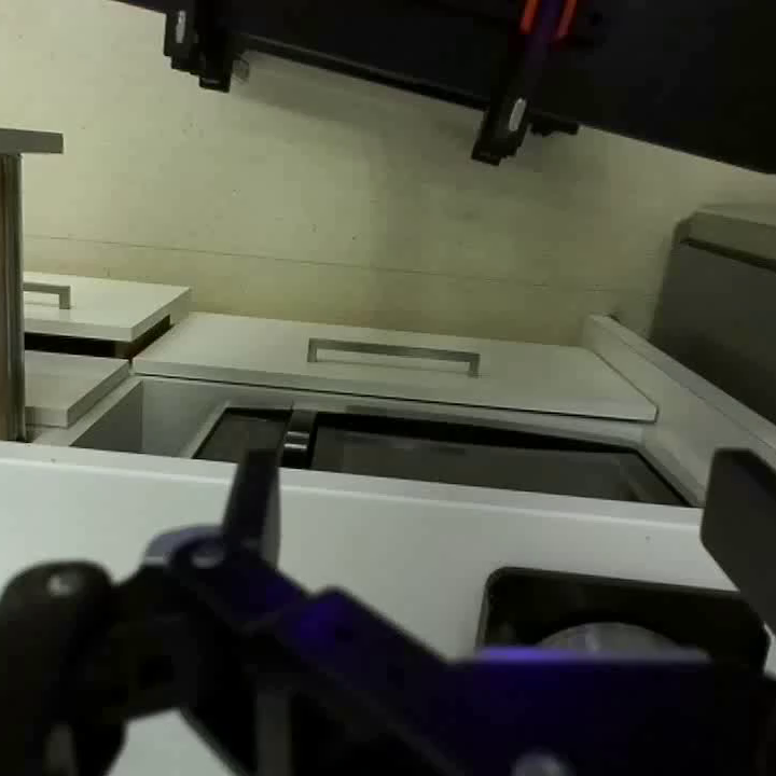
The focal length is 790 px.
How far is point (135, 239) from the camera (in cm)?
149.6
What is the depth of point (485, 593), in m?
0.59
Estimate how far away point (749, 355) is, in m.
1.14
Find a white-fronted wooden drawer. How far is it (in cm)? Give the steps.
Position in the image: (227, 348)
Edge pixels: (156, 342), (630, 386)
Apparent size = √((630 - 156)² + (386 - 342)²) = 476 px
Actual size ≈ 70.2 cm
Distance = focal length × actual size / apparent size = 790 × 70.2 / 476 = 116.5 cm
